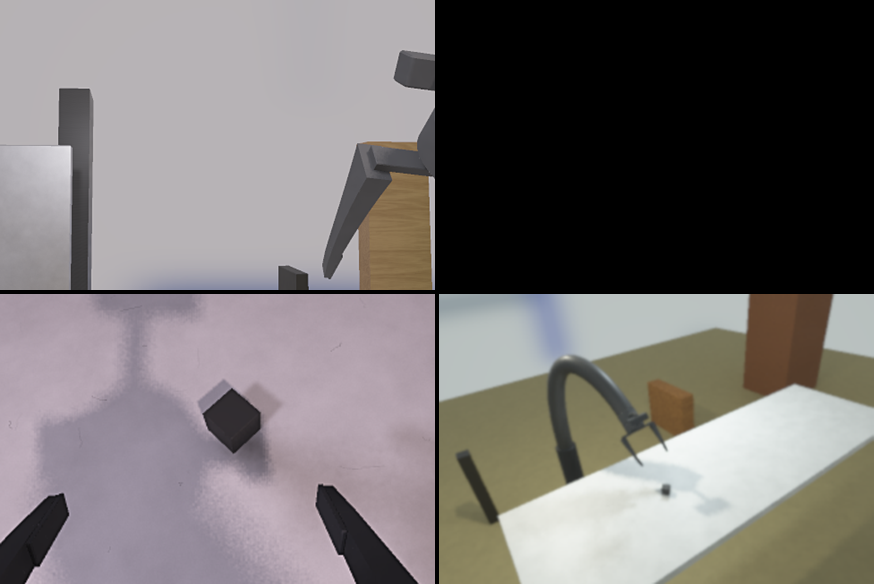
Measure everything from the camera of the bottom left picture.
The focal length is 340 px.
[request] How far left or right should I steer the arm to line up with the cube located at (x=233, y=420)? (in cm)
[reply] Close to 2.3 cm to the right.
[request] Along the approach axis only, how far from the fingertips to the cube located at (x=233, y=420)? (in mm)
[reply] 96 mm forward.
